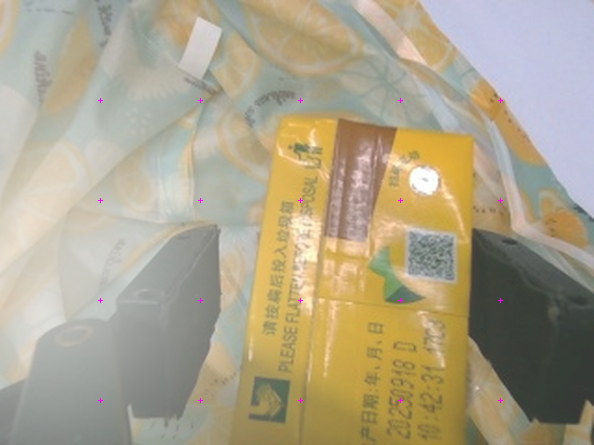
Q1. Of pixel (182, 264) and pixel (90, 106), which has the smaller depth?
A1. pixel (182, 264)

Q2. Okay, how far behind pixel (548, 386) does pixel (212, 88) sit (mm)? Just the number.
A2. 105

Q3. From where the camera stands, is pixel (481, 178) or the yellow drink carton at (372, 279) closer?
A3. yellow drink carton at (372, 279)

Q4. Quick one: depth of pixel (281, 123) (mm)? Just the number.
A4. 81

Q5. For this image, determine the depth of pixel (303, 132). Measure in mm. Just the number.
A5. 79

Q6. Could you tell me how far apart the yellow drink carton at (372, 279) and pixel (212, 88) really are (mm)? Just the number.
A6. 129

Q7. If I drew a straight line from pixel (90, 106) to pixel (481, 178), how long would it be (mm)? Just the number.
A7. 152

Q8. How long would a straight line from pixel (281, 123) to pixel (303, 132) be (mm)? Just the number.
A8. 5

